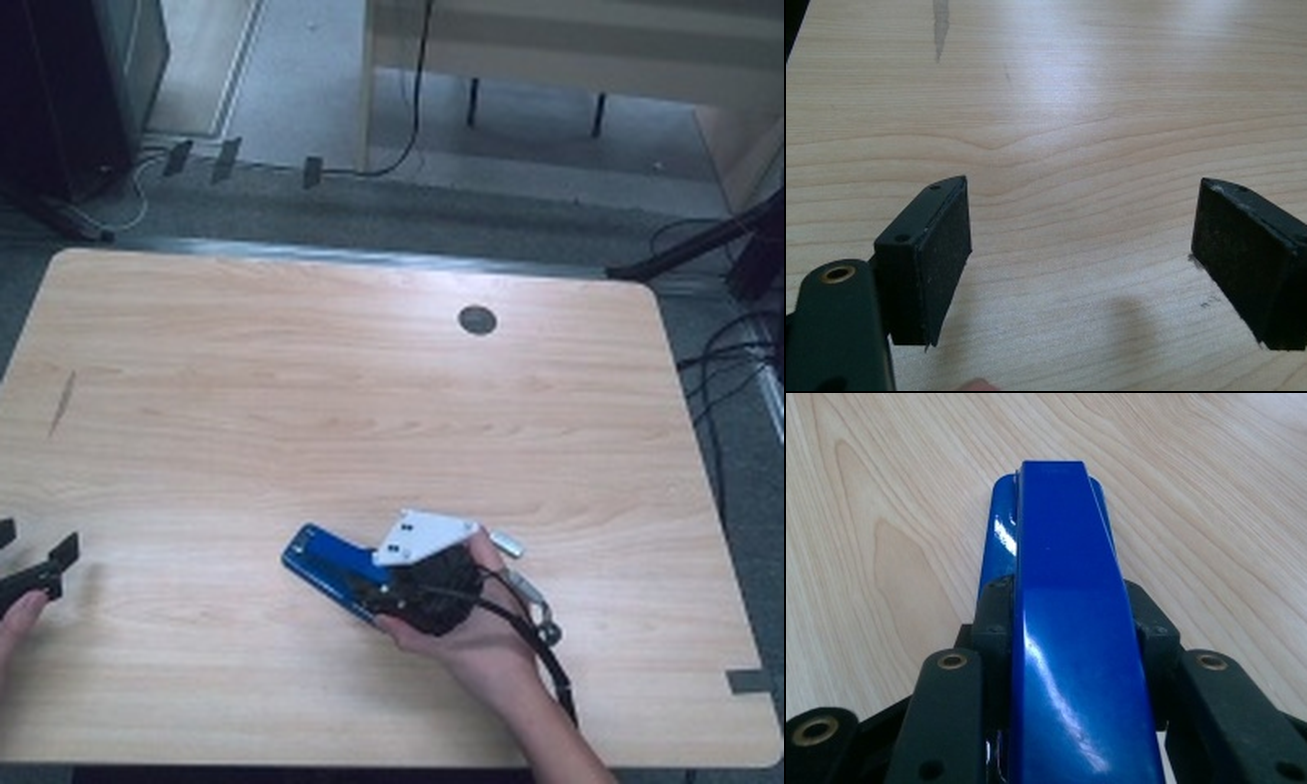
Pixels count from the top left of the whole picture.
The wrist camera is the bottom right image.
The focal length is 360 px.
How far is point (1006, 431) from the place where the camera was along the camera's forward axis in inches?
7.30

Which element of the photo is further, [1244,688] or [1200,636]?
[1200,636]

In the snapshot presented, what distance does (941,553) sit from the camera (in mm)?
148

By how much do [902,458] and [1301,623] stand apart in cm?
19.1

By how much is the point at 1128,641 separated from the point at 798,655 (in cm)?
11.9

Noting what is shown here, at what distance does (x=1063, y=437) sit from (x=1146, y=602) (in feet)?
0.424

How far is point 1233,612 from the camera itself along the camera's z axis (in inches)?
5.67

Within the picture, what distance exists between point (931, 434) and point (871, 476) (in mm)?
39

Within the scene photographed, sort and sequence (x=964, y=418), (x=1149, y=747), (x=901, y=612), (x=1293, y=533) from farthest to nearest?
1. (x=964, y=418)
2. (x=1293, y=533)
3. (x=901, y=612)
4. (x=1149, y=747)

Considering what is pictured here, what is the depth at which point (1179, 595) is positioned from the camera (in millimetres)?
146

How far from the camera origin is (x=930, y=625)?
0.133m

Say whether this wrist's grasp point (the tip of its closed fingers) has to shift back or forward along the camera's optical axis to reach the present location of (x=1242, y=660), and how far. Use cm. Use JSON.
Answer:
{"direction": "forward", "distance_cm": 2.2}

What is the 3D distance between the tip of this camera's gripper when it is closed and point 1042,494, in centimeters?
3.7

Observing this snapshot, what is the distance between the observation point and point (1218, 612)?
0.144 meters

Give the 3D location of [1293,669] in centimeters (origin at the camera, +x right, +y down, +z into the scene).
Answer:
(9.1, 3.0, 13.4)

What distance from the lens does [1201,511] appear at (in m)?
0.168

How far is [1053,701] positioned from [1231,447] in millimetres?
184

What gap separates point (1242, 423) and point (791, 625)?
0.242 m

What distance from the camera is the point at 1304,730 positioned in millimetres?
62

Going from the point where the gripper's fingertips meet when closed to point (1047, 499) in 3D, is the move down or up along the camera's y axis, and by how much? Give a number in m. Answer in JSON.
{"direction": "up", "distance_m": 0.034}

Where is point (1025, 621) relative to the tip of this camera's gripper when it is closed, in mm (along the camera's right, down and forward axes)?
(-8, 1, -37)

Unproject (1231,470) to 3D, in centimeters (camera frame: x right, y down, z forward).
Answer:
(9.3, -6.0, 18.2)

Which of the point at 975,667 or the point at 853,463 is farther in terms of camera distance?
the point at 853,463

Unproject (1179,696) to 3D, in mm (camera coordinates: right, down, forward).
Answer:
(26, 21, 71)

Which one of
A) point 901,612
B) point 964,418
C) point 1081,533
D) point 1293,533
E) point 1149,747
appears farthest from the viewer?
point 964,418

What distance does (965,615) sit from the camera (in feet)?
0.444

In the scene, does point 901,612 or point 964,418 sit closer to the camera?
point 901,612
